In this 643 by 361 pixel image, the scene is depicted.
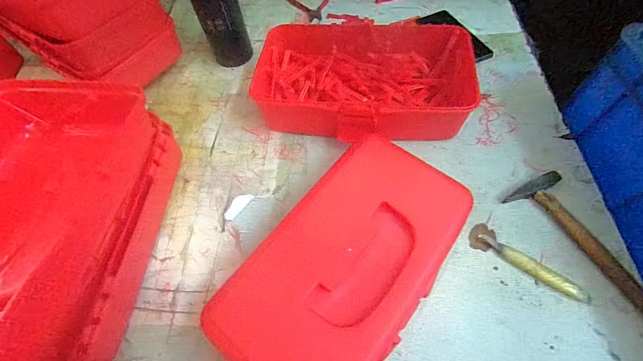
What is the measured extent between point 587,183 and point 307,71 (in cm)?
48.2

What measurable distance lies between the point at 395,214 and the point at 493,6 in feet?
1.962

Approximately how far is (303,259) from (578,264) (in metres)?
0.356

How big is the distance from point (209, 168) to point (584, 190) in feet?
1.937

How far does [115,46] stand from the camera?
51.5 centimetres

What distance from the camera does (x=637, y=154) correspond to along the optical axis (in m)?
0.430

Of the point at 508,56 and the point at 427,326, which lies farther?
the point at 508,56

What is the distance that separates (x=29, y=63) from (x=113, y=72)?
1.098ft

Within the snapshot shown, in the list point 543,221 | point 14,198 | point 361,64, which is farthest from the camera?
point 361,64

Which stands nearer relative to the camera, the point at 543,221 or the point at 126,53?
the point at 543,221

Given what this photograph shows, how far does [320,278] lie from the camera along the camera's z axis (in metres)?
0.346

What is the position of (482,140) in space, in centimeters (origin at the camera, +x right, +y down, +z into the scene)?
(26.9, -6.6, 51.7)

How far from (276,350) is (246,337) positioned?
3.5 cm

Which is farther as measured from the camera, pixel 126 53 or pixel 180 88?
pixel 180 88

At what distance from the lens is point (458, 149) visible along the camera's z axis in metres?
0.515

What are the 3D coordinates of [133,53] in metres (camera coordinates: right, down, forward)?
(-0.330, -0.223, 0.543)

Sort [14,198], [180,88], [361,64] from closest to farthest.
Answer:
[14,198] < [361,64] < [180,88]

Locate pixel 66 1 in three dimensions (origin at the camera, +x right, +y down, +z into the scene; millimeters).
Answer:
(-367, -258, 446)

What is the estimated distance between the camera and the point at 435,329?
0.384m

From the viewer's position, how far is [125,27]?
513 mm

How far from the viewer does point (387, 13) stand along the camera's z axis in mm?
705

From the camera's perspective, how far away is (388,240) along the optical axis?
364 millimetres

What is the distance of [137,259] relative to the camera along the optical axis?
405 mm
